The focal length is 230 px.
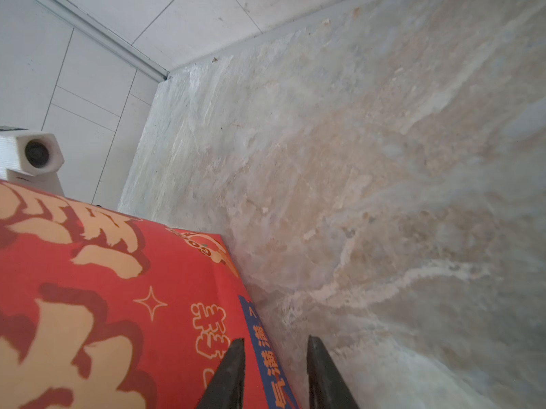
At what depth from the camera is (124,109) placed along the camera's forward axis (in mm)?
601

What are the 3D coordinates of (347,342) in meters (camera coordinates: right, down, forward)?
(0.044, 0.077, 0.130)

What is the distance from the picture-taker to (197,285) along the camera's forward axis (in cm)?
15.3

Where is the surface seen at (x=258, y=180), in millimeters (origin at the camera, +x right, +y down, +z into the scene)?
(-15, -20, 226)

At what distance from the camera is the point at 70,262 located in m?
0.113

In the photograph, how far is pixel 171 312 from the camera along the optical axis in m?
0.127

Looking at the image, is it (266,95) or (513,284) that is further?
(266,95)

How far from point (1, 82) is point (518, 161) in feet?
2.508

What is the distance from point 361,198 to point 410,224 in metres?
0.033

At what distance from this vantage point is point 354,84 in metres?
0.178

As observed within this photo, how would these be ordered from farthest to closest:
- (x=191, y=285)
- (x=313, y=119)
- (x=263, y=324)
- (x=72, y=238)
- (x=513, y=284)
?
1. (x=313, y=119)
2. (x=263, y=324)
3. (x=191, y=285)
4. (x=72, y=238)
5. (x=513, y=284)

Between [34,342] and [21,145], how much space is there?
19.6 cm

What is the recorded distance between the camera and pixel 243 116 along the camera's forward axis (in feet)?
0.902

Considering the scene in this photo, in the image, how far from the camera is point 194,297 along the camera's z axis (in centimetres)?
14.4

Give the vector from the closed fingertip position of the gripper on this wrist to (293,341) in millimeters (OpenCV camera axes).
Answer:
(15, 32, 63)

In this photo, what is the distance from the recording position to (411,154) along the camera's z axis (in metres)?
0.135

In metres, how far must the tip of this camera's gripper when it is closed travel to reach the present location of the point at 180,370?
0.054

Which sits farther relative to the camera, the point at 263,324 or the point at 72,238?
the point at 263,324

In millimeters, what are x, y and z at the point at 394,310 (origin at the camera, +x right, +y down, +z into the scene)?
(65, 53, 119)

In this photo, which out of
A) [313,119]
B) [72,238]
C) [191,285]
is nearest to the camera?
[72,238]

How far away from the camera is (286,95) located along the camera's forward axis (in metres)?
0.230

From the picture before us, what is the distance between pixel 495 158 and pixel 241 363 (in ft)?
0.463

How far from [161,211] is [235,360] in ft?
1.118

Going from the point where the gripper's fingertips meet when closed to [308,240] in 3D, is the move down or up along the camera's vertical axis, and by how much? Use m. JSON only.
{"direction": "up", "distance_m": 0.031}

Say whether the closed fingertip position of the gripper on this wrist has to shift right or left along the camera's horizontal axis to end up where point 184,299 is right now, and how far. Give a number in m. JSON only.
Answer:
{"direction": "left", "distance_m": 0.054}

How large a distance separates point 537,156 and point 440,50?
0.257ft

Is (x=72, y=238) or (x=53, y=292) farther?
(x=72, y=238)
